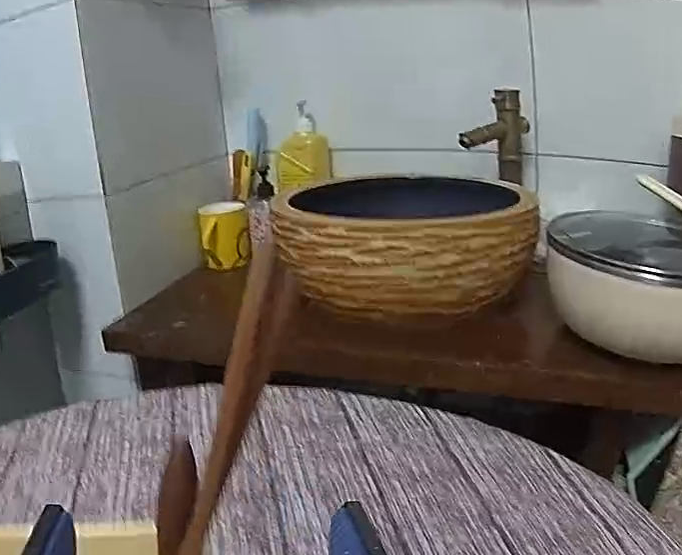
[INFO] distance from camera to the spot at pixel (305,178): 107.8 cm.
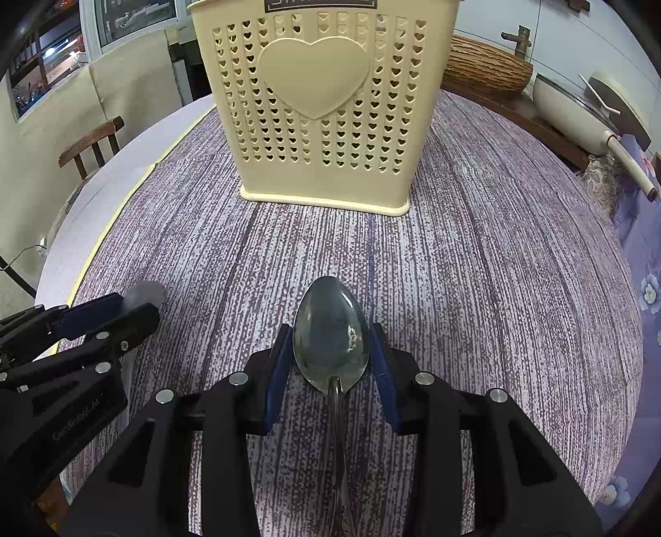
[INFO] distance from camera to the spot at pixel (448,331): 12.8 cm.
